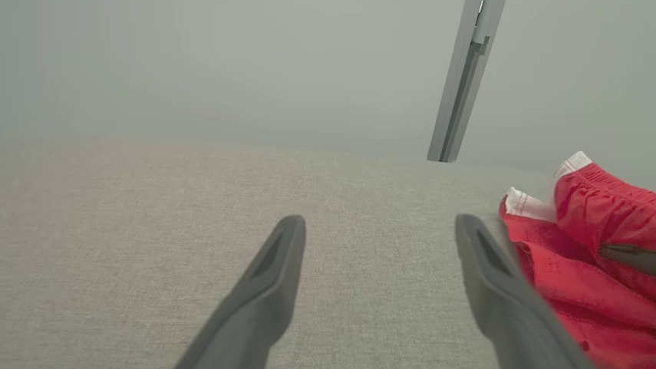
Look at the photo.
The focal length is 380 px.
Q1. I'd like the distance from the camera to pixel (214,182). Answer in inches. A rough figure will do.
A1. I'd estimate 15 inches.

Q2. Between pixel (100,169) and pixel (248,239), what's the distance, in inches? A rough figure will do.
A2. ~7 inches

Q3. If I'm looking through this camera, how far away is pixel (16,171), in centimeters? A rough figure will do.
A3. Roughly 38 centimeters from the viewpoint.

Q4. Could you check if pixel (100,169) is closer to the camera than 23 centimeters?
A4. no

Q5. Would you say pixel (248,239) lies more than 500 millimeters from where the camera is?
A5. no

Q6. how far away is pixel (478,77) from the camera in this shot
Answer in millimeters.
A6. Somewhere near 646 millimeters.

